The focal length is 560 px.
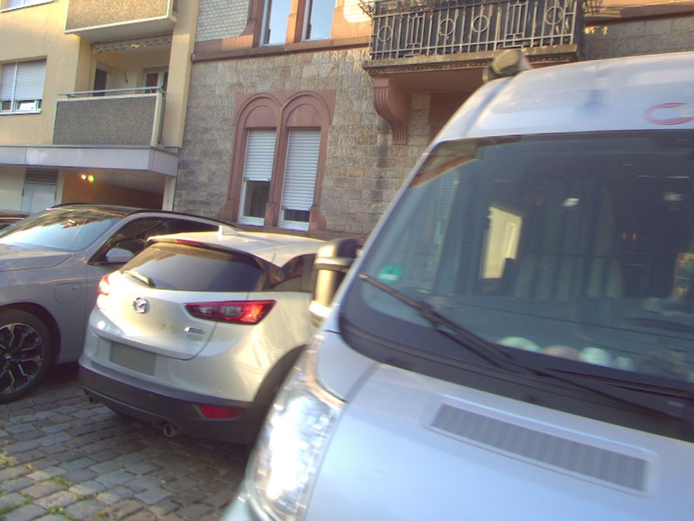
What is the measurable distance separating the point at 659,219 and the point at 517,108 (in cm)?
430

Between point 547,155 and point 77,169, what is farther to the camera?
point 77,169

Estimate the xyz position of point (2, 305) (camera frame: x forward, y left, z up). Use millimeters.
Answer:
(4263, 2681, -338)

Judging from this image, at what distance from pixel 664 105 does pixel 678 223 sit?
171 inches

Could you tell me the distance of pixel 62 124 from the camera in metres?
12.9

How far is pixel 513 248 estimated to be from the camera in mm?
3829

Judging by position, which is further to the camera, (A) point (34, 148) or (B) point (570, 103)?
(A) point (34, 148)

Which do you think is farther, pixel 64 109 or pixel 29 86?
pixel 29 86

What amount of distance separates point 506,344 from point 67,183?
13.0 metres

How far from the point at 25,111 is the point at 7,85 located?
3.98 ft

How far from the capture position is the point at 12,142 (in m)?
14.5

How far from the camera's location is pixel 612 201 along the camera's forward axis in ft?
8.78

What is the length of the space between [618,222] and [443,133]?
980 millimetres

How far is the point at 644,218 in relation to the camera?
5.72m

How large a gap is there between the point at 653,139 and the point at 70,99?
14.1 metres

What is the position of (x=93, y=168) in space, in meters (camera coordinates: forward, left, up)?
(11.80, 5.43, 1.90)

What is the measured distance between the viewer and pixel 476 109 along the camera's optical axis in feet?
7.73

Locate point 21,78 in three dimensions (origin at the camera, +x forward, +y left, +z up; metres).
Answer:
(14.84, 8.83, 4.75)

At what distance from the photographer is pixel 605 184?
2333mm

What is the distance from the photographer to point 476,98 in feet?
8.08

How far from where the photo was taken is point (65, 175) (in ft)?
44.5

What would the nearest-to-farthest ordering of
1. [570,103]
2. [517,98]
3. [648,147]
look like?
[648,147], [570,103], [517,98]

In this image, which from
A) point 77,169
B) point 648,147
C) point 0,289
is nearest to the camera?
point 648,147
